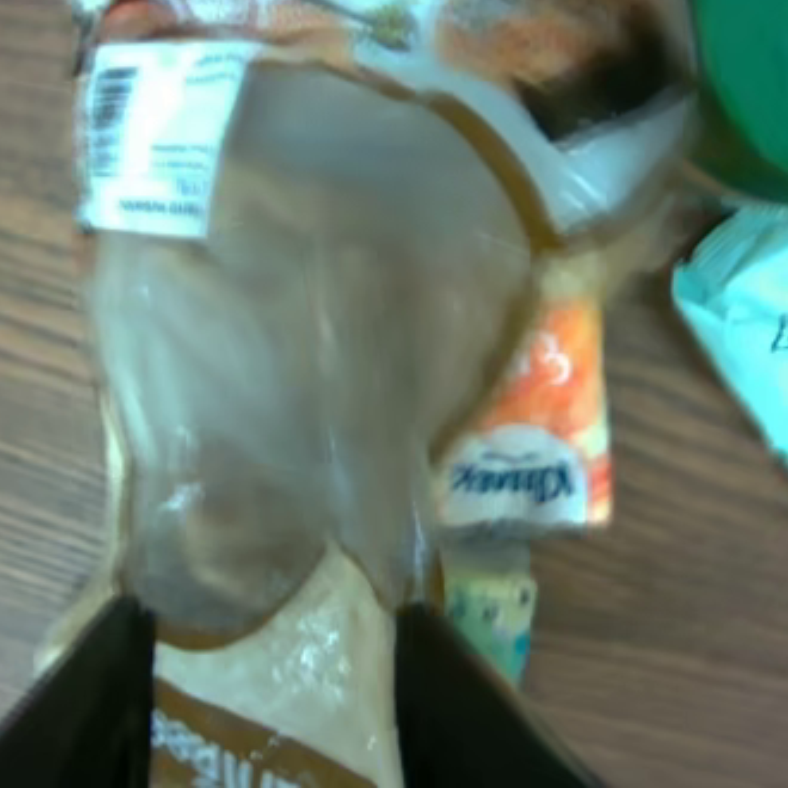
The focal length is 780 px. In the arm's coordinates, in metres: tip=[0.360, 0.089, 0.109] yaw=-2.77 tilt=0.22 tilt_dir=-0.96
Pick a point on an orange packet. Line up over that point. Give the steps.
Orange packet: at (526, 476)
Where the gripper would land: (319, 394)
Gap right in the image: about 0.049 m
Gap up in the image: about -0.012 m
Image right, in the arm's axes = (cos(yaw), sin(yaw)) = (cos(-2.77), sin(-2.77)) = (-0.932, -0.363)
Image up, in the arm's axes = (-sin(yaw), cos(yaw)) = (0.363, -0.932)
Move = gap right * image right + gap up * image up = 0.049 * (-0.932, -0.363) + (-0.012) * (0.363, -0.932) = (-0.050, -0.007) m
New position = tip + move = (0.360, 0.089) + (-0.050, -0.007) = (0.310, 0.082) m
Distance to move = sqrt((-0.050)^2 + (-0.007)^2) = 0.050 m
Lined up to begin with (within 0.02 m)? 0.050 >= 0.02, so no
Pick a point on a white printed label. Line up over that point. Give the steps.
White printed label: at (165, 84)
Where the gripper would land: (319, 394)
Gap right in the image: about -0.023 m
Gap up in the image: about 0.070 m
Image right, in the arm's axes = (cos(yaw), sin(yaw)) = (cos(-2.77), sin(-2.77)) = (-0.932, -0.363)
Image up, in the arm's axes = (-sin(yaw), cos(yaw)) = (0.363, -0.932)
Move = gap right * image right + gap up * image up = -0.023 * (-0.932, -0.363) + 0.070 * (0.363, -0.932) = (0.047, -0.057) m
New position = tip + move = (0.360, 0.089) + (0.047, -0.057) = (0.407, 0.032) m
Distance to move = sqrt(0.047^2 + (-0.057)^2) = 0.074 m
Lined up to begin with (within 0.02 m)? 0.074 >= 0.02, so no
